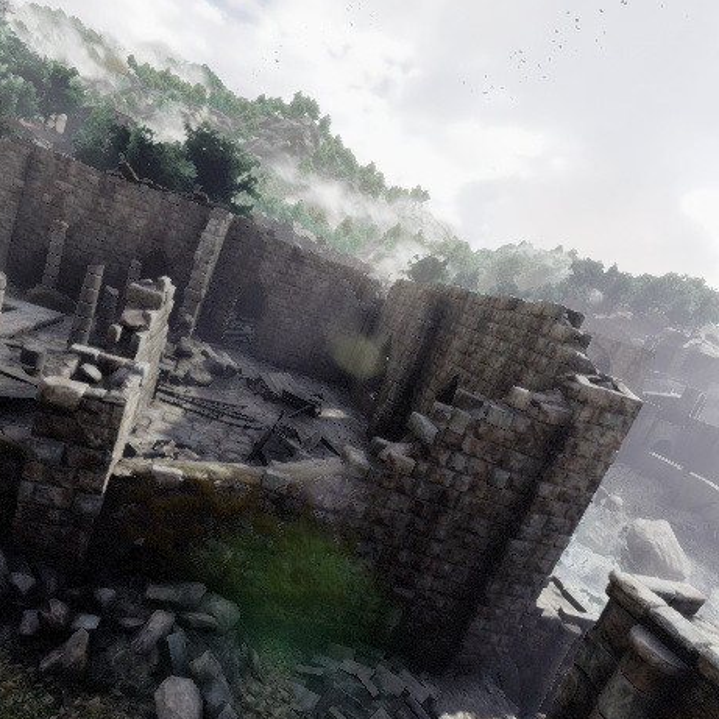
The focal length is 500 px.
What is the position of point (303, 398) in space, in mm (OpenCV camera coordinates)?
(-2352, 1687, 20544)

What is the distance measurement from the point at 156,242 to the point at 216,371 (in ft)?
32.6

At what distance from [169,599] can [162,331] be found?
7.64m

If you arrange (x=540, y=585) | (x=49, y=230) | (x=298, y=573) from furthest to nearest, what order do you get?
1. (x=49, y=230)
2. (x=540, y=585)
3. (x=298, y=573)

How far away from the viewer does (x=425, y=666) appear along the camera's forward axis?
36.9 feet

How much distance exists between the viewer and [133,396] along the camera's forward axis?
29.3ft

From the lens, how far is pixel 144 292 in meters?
11.3

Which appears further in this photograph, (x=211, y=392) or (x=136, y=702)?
(x=211, y=392)

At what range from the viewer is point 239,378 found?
71.9 ft

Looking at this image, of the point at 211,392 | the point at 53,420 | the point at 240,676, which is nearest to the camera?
the point at 53,420

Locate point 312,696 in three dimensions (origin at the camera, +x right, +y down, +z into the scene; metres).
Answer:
(-0.91, 6.54, 9.04)

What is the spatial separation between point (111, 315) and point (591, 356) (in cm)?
4071

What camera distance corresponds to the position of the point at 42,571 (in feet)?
28.2

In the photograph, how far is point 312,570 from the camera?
10.2 m

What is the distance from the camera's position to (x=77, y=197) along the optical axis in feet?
83.6

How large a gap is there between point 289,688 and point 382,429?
1185 centimetres

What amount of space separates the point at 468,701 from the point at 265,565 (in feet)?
18.1

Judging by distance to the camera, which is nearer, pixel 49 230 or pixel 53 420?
pixel 53 420

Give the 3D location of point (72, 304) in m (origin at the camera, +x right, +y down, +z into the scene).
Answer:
(-13.75, -2.52, 23.83)

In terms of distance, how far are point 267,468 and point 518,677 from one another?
834 centimetres

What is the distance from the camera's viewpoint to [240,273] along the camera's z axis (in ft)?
90.8

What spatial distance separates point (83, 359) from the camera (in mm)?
9148
